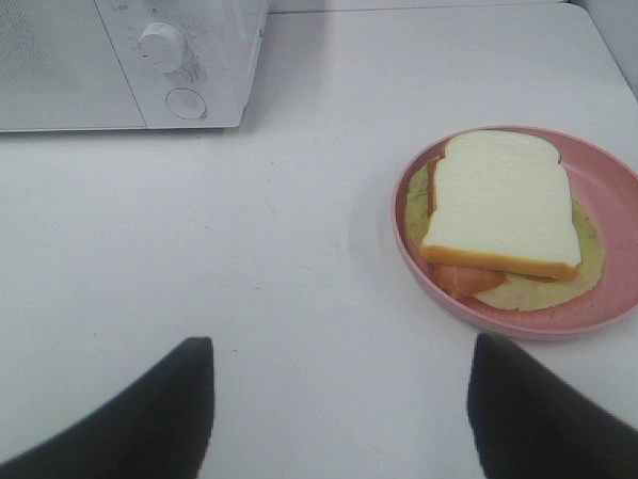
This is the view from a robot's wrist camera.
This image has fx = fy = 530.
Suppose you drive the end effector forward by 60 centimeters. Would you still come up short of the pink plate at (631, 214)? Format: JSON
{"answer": false}
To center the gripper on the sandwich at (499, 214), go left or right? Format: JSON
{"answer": "right"}
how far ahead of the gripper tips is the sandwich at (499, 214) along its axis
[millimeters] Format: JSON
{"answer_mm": 266}
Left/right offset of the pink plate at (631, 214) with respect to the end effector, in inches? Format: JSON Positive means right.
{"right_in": 9.5}
